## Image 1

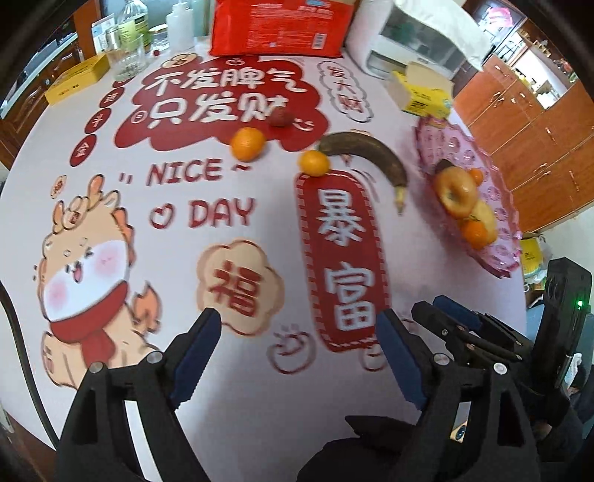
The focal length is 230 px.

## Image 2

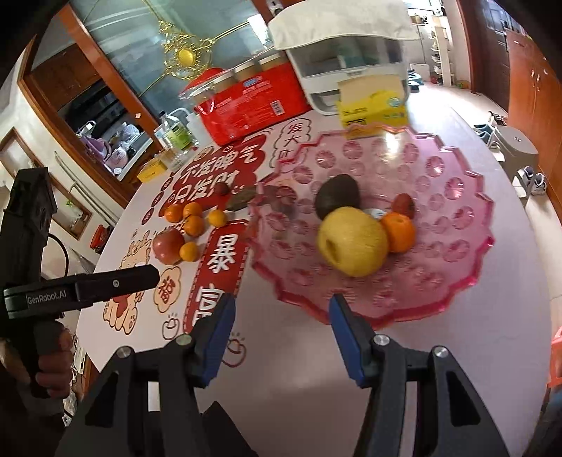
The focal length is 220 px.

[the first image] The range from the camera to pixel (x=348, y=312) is 22.6cm.
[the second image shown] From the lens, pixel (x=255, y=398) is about 19.4cm away.
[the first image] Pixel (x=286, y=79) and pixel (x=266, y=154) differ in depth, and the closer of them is pixel (x=266, y=154).
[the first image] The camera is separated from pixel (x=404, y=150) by 32.2cm.
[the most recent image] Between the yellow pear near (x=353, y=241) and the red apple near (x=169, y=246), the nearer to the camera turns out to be the yellow pear.
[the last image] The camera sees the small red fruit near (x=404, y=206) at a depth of 21.5cm.
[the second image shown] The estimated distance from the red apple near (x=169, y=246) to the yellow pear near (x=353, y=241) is 30.3cm.
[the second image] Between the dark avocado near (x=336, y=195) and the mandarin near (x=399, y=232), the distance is 8.1cm.
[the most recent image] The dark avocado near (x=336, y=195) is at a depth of 23.3cm.
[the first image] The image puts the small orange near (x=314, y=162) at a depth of 24.0cm.
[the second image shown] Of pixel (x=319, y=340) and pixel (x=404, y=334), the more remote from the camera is pixel (x=319, y=340).
